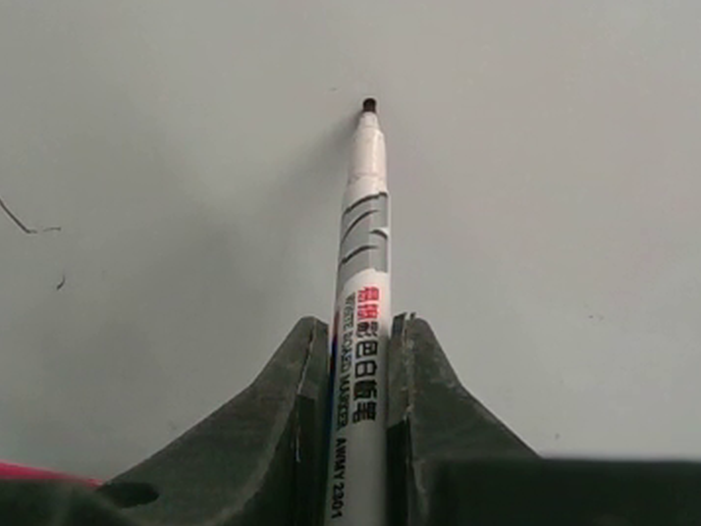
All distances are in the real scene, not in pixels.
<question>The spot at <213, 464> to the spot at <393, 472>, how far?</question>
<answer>3.1cm.</answer>
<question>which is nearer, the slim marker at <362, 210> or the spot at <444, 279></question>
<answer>The slim marker at <362, 210>.</answer>
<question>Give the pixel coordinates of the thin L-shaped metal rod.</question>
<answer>Not in this picture.</answer>
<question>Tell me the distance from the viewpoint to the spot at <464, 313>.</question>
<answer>23.7cm.</answer>
